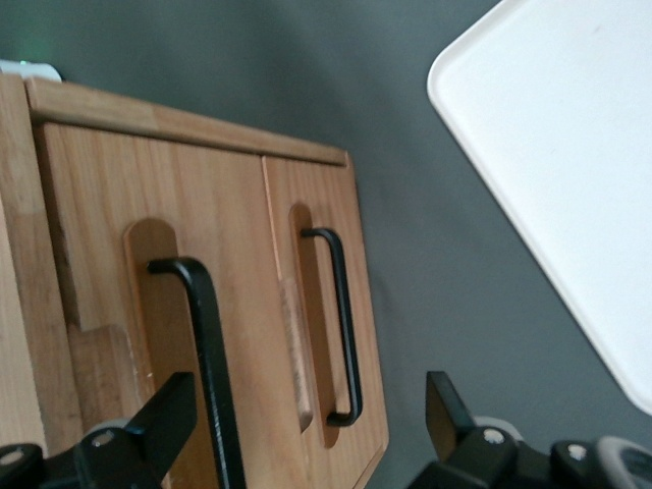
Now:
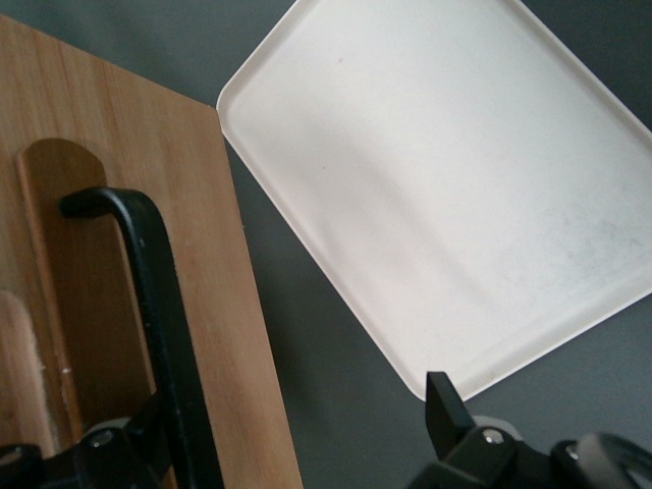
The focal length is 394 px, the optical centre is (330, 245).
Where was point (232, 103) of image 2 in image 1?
[446, 70]
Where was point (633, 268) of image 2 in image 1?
out of view
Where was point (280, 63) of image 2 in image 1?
[515, 28]
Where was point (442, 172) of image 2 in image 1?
out of view
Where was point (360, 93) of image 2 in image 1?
[618, 68]
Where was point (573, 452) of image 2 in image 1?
on the gripper
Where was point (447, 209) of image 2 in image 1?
out of view
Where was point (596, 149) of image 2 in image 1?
out of view
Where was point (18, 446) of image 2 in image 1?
on the gripper
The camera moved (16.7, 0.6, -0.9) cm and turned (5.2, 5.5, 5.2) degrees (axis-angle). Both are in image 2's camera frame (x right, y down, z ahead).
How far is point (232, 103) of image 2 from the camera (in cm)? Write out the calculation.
Match in image 1: (446, 70)
Lens distortion: small
Without the rotation = (446, 70) rotated by (-5.2, -5.5, -5.2) degrees = (389, 107)
Disparity in x = 389 - 232 = 157 px
Pixels from centre = 389 - 330 = 59 px
Depth = (focal length × move right - pixels from centre × move ahead) / disparity = (394 × 16.7 - 59 × (-0.9)) / 157 = (6579.8 - (-53.1)) / 157 = 6632.9 / 157 = 42.2 cm
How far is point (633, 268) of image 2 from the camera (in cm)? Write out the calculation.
Match in image 1: out of view, so can't triangulate
Depth by eye ≈ 29.7 cm
